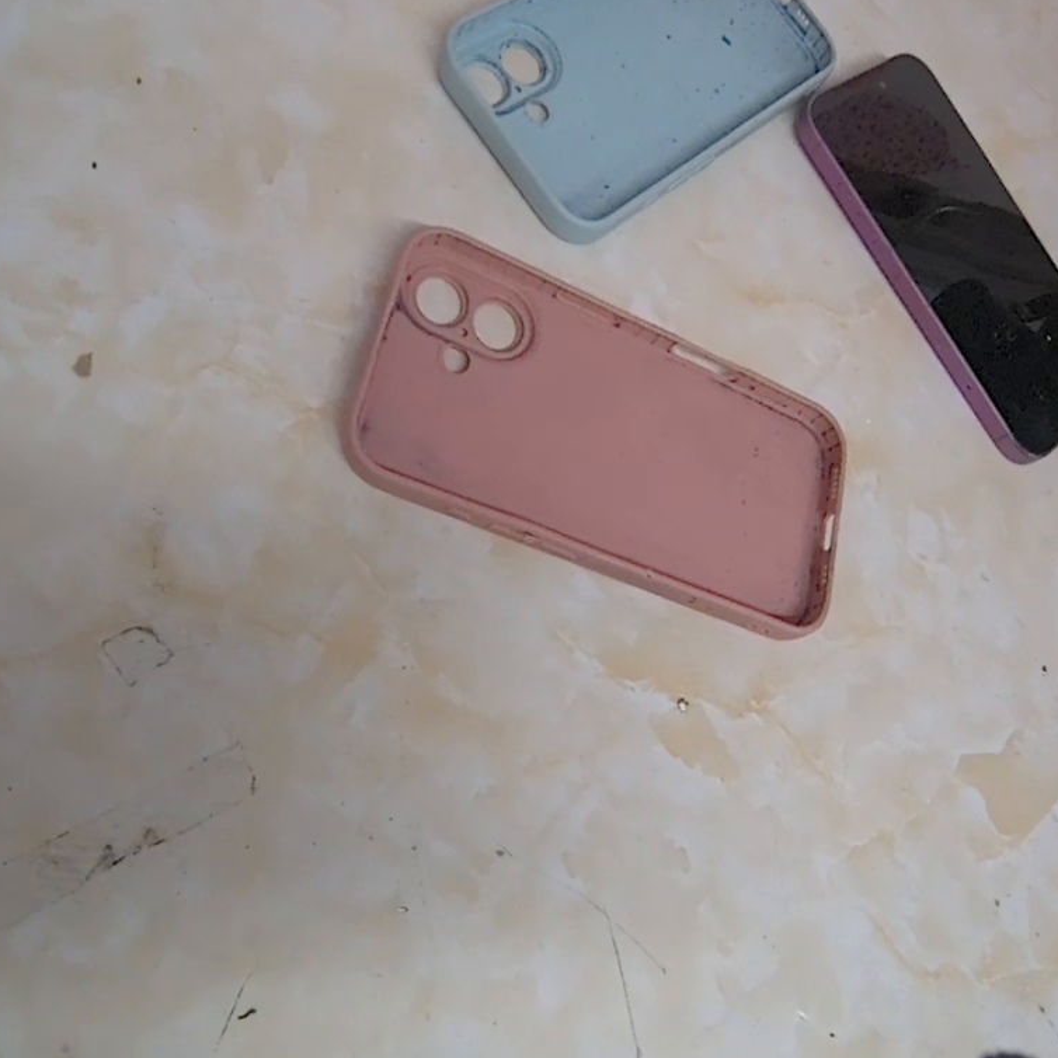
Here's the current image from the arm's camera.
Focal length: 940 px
Which vertical direction in the frame gets the empty pink case @ 598,432 over to the purple phone?
Answer: up
Seen in the photo, is the purple phone positioned left or right of the empty pink case @ 598,432?
Answer: right
For reaching the empty pink case @ 598,432, does the blue case @ 640,68 go up or down in the picture?
Answer: down
Which direction, right or left, would a robot push the purple phone to get it to the blue case @ 640,68?
Answer: left
